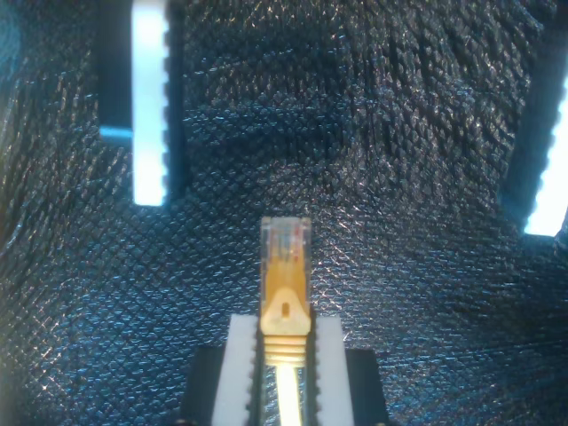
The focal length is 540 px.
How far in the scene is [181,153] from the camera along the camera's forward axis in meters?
0.44

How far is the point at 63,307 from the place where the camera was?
0.43 metres

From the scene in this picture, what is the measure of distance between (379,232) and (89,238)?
0.768ft

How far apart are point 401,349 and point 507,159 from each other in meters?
0.18

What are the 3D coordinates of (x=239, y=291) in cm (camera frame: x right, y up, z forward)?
(-4.1, -6.5, 43.6)

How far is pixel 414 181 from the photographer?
1.459 ft

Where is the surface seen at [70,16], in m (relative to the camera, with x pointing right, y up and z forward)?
(-0.175, 0.155, 0.434)

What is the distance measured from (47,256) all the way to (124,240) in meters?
0.06

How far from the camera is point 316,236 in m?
0.44

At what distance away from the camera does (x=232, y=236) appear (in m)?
0.44

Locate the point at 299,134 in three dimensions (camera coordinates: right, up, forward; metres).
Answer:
(0.007, 0.062, 0.441)

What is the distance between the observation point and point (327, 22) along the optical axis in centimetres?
44.2

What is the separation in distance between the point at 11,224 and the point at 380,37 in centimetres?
33.4

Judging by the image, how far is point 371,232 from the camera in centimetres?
44.2

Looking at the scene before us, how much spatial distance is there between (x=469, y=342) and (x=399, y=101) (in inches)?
7.98

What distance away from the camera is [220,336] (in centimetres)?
43.2

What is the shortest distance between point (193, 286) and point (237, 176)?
96 millimetres

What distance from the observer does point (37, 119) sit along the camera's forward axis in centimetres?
43.5
